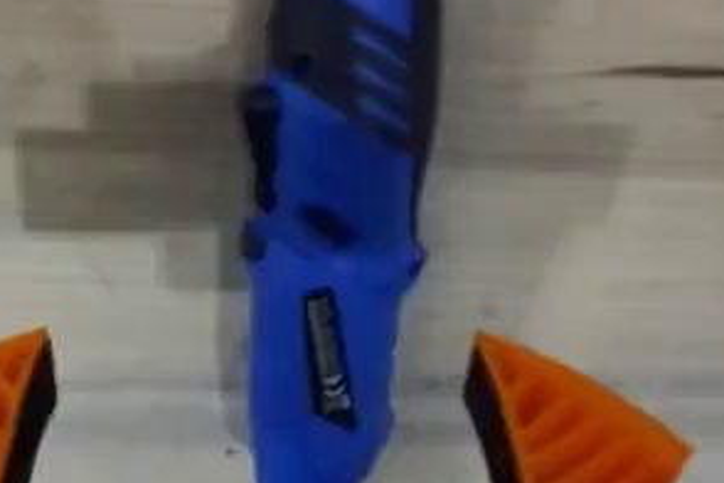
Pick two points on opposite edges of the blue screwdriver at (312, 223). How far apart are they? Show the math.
True span: about 4.7 cm
Opposite edges: (250, 218), (417, 232)
Span in pixels = sqrt((417 - 250)^2 + (232 - 218)^2) = 168 px
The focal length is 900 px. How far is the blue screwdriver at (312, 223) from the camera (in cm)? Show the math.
Distance from the camera = focal length * true span / span in pixels = 900 * 4.7 / 168 = 25.2 cm
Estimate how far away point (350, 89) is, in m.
0.23
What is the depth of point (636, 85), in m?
0.27
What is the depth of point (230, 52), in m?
0.26
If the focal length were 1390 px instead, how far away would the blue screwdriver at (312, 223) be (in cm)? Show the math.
Distance from the camera = focal length * true span / span in pixels = 1390 * 4.7 / 168 = 38.9 cm
